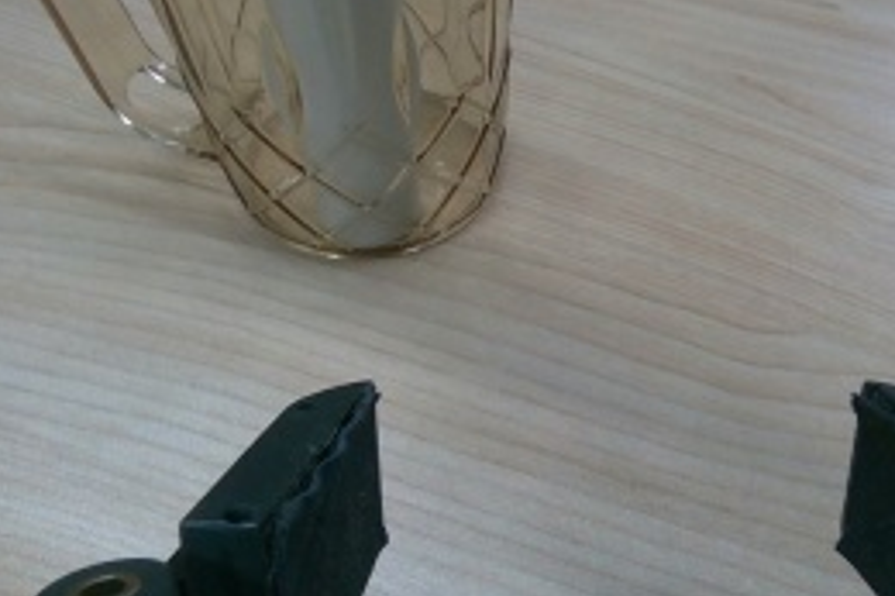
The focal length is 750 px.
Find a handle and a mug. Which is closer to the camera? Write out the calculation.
Handle: pixel (118, 60), depth ≈ 17.8 cm
Mug: pixel (339, 67), depth ≈ 14.3 cm
Compare the depths: 14.3 < 17.8
Answer: mug
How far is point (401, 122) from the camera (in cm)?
15.6
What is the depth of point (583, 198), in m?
0.20
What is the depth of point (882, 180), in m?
0.21
